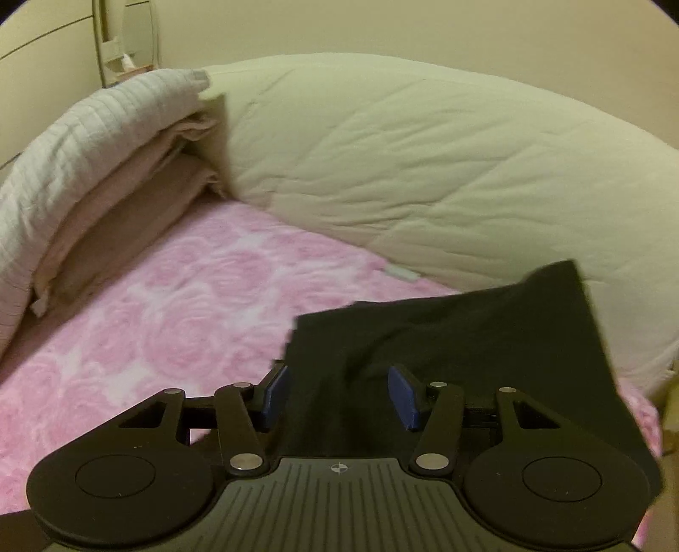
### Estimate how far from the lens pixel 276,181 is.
0.497 m

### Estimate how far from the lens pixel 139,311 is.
0.416 m

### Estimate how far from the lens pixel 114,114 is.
0.362 m

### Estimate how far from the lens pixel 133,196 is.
0.466 m

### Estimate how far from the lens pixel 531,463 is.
0.050 m

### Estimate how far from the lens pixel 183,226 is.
0.546 m

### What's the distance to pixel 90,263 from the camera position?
0.431 m

